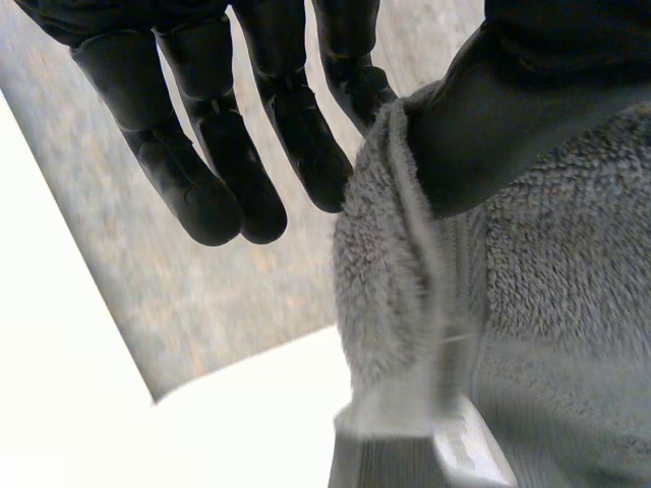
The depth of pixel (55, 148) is 60.1 cm.
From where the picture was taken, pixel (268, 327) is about 66.9 cm away.
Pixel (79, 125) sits 60.0 cm from the camera.
